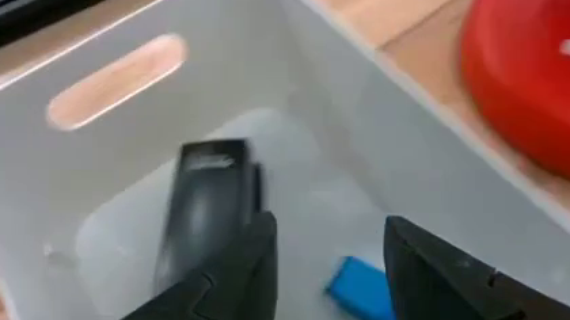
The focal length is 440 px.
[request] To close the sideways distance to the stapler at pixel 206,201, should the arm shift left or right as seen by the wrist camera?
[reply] left
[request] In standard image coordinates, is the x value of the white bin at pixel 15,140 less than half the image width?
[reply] yes
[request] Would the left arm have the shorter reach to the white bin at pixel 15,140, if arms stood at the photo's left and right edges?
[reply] yes
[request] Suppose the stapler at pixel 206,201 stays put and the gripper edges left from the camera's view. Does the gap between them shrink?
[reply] yes
